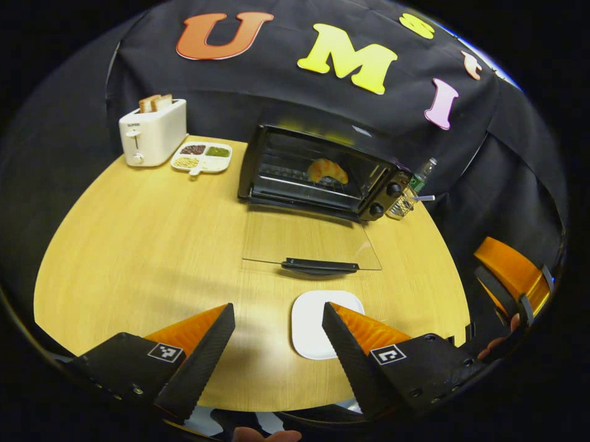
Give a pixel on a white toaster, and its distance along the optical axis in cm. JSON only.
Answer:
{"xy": [152, 132], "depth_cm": 30.8}

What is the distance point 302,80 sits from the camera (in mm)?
528

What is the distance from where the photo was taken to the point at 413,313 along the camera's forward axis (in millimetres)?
342

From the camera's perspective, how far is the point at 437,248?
1.830 ft

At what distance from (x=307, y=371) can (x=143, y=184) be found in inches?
20.92

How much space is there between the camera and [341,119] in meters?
0.66

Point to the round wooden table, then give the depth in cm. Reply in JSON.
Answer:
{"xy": [139, 245], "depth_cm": 26.0}

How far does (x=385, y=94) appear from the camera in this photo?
1.854ft

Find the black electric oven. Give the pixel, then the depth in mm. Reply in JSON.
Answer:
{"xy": [323, 175], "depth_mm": 453}

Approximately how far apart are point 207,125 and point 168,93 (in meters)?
0.22

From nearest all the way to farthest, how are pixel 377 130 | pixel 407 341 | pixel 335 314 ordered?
pixel 407 341 → pixel 335 314 → pixel 377 130

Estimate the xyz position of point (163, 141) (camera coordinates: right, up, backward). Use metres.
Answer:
(-0.312, 0.220, -0.357)

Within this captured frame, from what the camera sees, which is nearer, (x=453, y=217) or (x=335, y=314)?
(x=335, y=314)

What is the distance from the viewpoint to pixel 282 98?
571mm

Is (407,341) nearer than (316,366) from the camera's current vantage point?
Yes

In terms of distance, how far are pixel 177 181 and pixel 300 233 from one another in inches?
12.39

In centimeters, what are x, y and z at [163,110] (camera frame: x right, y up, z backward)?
(-30.2, 29.8, -30.9)

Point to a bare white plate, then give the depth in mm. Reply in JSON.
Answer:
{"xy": [314, 325], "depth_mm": 273}

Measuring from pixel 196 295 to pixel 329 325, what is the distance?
0.707 feet

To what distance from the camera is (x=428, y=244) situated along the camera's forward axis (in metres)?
0.55

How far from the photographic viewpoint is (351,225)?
48.8cm
